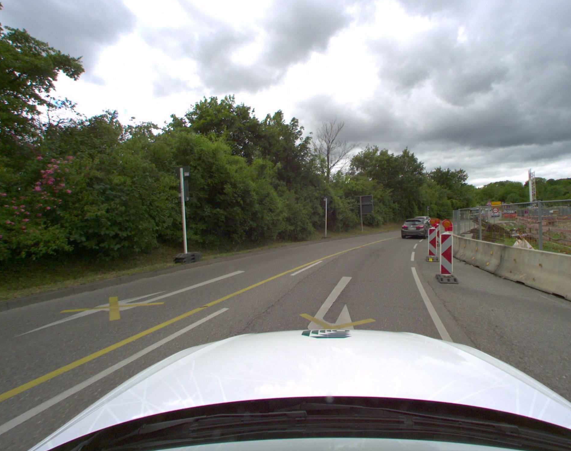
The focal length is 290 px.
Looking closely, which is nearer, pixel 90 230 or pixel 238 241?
pixel 90 230

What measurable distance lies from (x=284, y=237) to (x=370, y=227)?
15.9 m

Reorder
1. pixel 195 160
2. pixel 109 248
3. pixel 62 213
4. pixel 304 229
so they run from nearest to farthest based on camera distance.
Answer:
1. pixel 62 213
2. pixel 109 248
3. pixel 195 160
4. pixel 304 229

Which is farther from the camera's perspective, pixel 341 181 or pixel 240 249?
pixel 341 181

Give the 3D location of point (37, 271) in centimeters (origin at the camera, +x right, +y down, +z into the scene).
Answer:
(-598, 111, 804)

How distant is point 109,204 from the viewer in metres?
8.34

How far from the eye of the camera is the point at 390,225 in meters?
35.6

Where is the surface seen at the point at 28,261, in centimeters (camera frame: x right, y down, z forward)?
(-635, 88, 825)

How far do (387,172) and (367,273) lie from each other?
35550 millimetres

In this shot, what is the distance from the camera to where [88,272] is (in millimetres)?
8732

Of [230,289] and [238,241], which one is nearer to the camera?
[230,289]

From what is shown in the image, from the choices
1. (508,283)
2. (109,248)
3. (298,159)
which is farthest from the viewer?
(298,159)

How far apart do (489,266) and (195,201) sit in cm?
1066

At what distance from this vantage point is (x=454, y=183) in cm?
6504

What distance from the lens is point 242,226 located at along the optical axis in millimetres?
14143

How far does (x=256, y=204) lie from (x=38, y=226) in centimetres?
740

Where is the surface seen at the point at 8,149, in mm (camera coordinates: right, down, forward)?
(-7000, -1949, 8451)

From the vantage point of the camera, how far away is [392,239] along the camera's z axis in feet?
66.5

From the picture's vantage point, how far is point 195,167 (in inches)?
481

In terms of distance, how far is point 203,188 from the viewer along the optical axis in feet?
41.5

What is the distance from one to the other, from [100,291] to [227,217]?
7.44 m

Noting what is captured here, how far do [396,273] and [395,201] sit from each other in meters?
33.4

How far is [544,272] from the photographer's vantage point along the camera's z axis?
19.1ft
